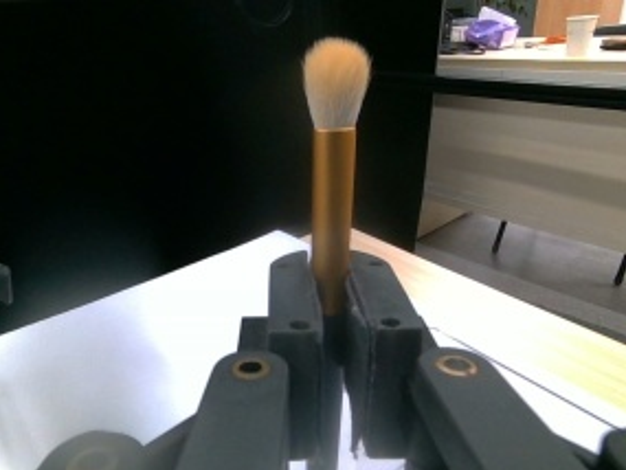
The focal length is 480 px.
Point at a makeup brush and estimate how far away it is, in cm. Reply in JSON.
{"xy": [332, 165], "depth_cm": 8.6}
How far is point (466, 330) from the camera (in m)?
0.408
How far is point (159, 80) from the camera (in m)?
1.226
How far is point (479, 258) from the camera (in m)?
1.817
